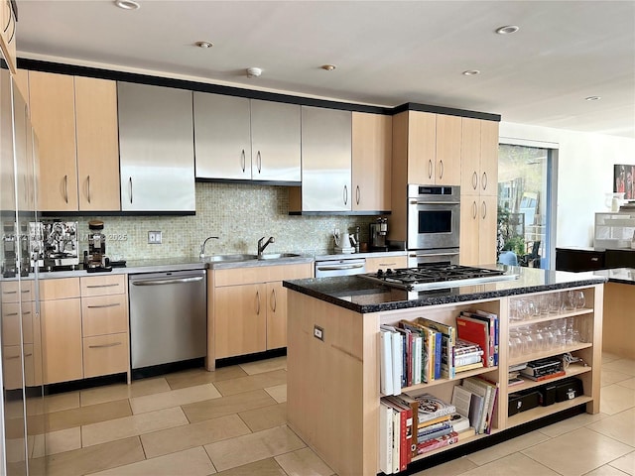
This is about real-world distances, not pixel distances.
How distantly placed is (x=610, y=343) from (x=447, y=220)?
6.53 ft

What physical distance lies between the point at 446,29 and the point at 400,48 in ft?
1.45

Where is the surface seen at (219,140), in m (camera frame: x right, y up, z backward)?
(-0.90, 0.90, -4.20)

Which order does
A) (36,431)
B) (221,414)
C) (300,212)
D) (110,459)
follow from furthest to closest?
(300,212) > (221,414) > (110,459) > (36,431)

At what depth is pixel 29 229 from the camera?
6.57ft

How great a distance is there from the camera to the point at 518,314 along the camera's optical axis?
2.86 m

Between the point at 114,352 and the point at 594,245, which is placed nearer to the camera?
the point at 114,352

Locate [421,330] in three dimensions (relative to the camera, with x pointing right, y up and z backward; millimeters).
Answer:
(546, -489, -2396)

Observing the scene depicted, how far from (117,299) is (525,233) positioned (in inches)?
228

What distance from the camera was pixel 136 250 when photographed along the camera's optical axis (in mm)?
4164

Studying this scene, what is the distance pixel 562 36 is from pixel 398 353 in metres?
2.64

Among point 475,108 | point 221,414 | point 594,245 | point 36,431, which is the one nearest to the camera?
point 36,431

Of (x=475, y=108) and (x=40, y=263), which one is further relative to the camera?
(x=475, y=108)

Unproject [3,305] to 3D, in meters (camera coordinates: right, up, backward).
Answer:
(-0.95, -0.20, -1.37)

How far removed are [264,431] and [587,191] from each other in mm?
6734

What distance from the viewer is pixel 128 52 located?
3566 millimetres

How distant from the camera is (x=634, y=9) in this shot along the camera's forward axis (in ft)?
9.23

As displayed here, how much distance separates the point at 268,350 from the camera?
4285 mm

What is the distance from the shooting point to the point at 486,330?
2.58 meters

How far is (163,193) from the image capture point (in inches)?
156

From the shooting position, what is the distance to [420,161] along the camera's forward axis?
5.02 m

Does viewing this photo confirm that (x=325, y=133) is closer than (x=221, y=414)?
No

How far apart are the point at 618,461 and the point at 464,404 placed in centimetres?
85
